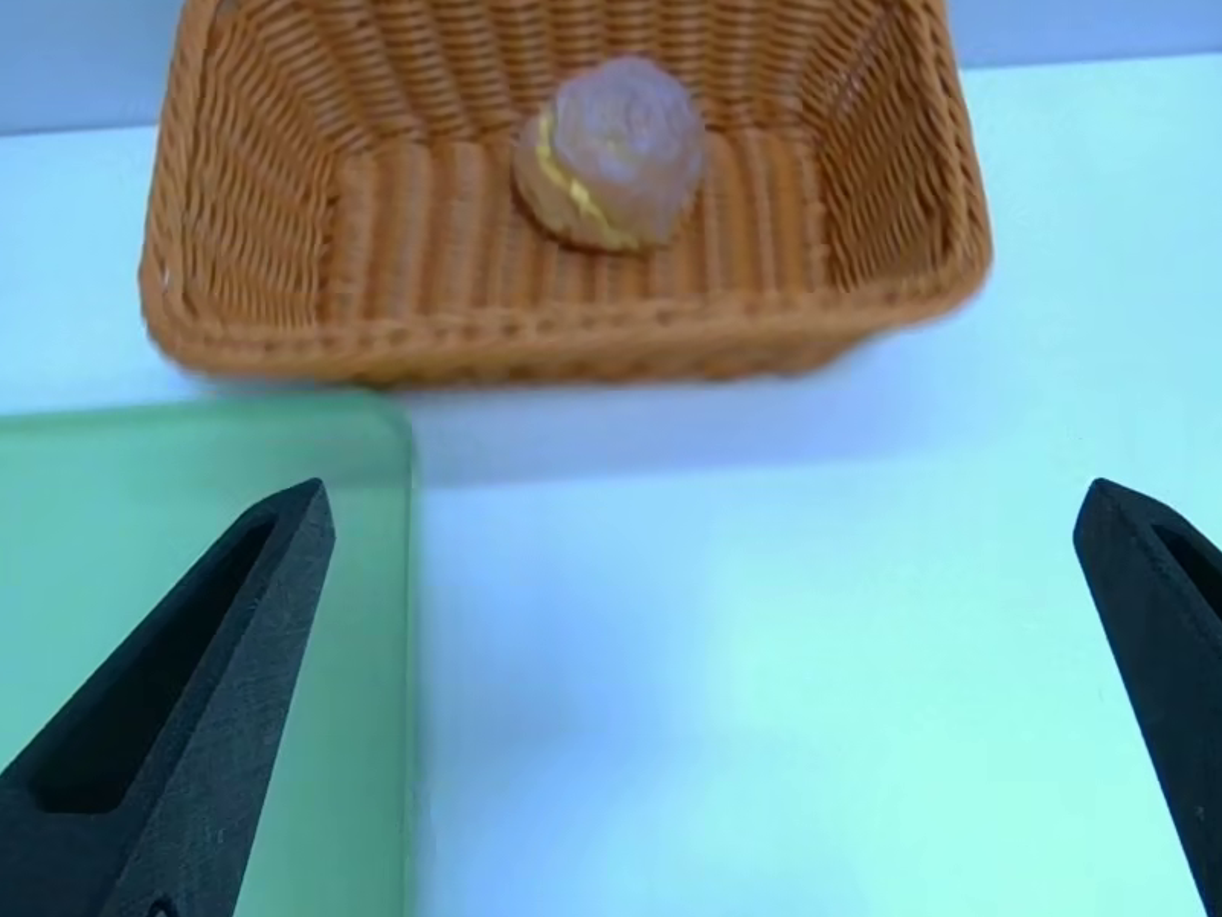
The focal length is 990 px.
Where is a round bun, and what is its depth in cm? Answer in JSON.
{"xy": [611, 154], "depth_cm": 39.4}
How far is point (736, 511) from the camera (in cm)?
40.2
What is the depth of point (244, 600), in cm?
9.6
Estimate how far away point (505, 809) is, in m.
0.363
